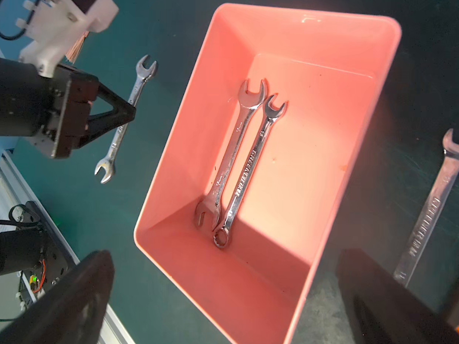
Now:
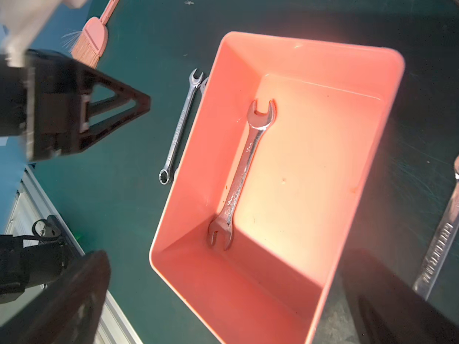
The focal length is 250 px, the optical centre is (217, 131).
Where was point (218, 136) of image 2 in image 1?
[208, 114]
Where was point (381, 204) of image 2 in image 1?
[371, 181]
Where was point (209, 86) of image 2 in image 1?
[200, 61]
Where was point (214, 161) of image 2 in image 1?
[204, 139]
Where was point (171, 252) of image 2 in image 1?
[157, 231]
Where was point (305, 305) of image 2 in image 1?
[292, 283]
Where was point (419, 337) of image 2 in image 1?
on the gripper
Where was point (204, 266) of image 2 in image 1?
[191, 246]
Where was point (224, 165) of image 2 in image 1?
[214, 145]
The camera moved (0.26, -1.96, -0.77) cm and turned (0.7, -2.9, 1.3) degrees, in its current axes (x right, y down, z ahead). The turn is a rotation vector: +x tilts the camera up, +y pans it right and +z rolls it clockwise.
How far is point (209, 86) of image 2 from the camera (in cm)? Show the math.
Match in image 1: (200, 61)
Lens distortion: small, but non-square pixels can throw off triangulation
Depth ≈ 25.2 cm
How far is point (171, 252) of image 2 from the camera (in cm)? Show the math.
Match in image 1: (157, 231)
Lens distortion: small, but non-square pixels can throw off triangulation
Depth ≈ 26.8 cm
